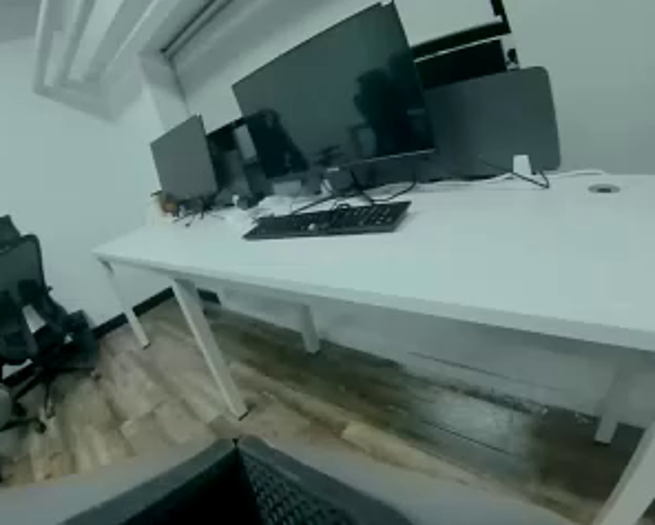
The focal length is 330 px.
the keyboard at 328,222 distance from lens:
0.80 m.
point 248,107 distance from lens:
1.05 m.
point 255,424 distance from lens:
1.28 m.
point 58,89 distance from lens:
1.86 m.
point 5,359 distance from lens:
1.35 m.
